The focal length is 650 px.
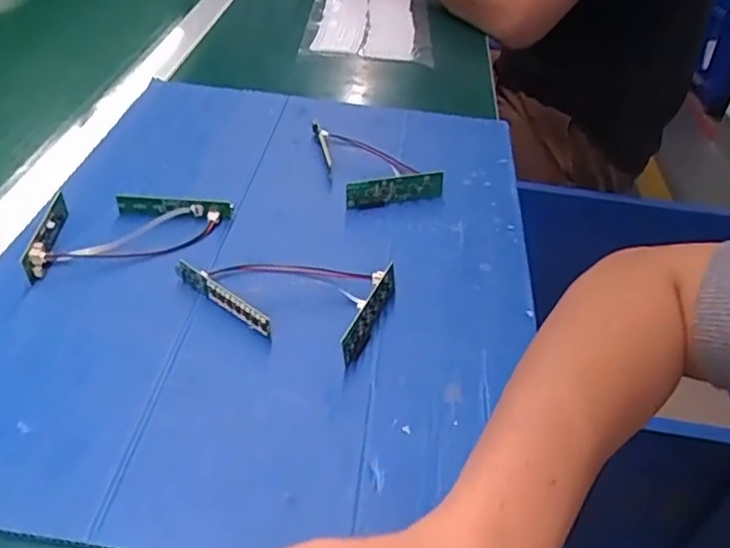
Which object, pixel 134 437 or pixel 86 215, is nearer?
pixel 134 437

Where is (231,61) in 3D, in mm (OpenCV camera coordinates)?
(-155, -248, 759)

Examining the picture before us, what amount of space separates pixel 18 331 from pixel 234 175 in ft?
0.716

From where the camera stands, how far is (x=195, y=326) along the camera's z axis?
40.5cm

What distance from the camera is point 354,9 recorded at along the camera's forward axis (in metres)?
0.885

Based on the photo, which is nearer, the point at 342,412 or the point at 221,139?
the point at 342,412

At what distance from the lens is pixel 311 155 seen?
0.551 metres

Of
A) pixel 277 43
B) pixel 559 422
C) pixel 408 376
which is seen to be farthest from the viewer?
pixel 277 43

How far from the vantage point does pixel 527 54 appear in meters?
0.938

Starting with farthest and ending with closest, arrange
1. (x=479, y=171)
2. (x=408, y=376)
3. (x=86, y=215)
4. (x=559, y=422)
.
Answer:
(x=479, y=171)
(x=86, y=215)
(x=408, y=376)
(x=559, y=422)

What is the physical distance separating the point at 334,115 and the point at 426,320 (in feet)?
0.877

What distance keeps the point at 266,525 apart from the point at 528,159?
768 millimetres

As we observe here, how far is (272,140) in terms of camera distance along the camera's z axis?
0.583 metres

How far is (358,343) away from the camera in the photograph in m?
0.389

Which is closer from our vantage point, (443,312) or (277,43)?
(443,312)

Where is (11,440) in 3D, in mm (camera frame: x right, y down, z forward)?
(-182, 86, 335)

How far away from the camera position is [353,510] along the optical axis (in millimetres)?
316

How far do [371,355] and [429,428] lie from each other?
0.060 m

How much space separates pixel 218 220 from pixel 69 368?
155mm

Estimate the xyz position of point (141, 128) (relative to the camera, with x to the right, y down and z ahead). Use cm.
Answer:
(-19.7, -12.8, 57.4)

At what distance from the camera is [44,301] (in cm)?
40.7

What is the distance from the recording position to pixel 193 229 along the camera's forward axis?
0.470m
